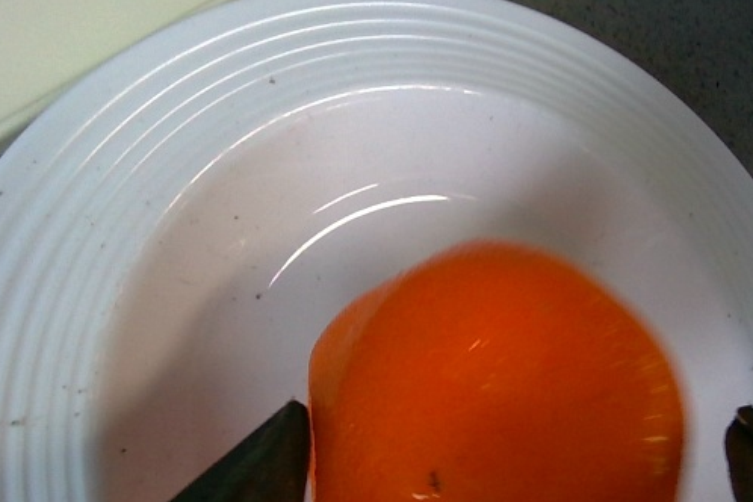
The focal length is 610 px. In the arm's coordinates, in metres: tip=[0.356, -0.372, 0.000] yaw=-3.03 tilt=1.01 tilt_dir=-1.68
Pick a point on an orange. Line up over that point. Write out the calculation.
Orange: pixel (495, 404)
Where the gripper would land: (511, 423)
Error right in the image ≈ -0.008 m
Error up in the image ≈ -0.001 m
Image right, in the arm's axes = (cos(yaw), sin(yaw)) = (cos(-3.03), sin(-3.03)) = (-0.994, -0.111)
Image up, in the arm's axes = (-sin(yaw), cos(yaw)) = (0.111, -0.994)
Move = error right · image right + error up · image up = -0.008 · (-0.994, -0.111) + (-0.001) · (0.111, -0.994) = (0.008, 0.002) m
Goal = tip + move = (0.356, -0.372) + (0.008, 0.002) = (0.364, -0.370) m
Distance to move = √(0.008² + 0.002²) = 0.008 m
Lined up before the move (within 0.02 m)? 0.008 < 0.02, so yes
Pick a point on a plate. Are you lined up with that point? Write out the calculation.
Plate: pixel (283, 150)
Where the gripper would land: (511, 423)
Error right in the image ≈ -0.044 m
Error up in the image ≈ 0.066 m
Image right, in the arm's axes = (cos(yaw), sin(yaw)) = (cos(-3.03), sin(-3.03)) = (-0.994, -0.111)
Image up, in the arm's axes = (-sin(yaw), cos(yaw)) = (0.111, -0.994)
Move = error right · image right + error up · image up = -0.044 · (-0.994, -0.111) + 0.066 · (0.111, -0.994) = (0.051, -0.061) m
Goal = tip + move = (0.356, -0.372) + (0.051, -0.061) = (0.407, -0.433) m
Distance to move = √(0.051² + (-0.061)²) = 0.080 m
Lined up (within 0.02 m)? 0.080 ≥ 0.02, so no
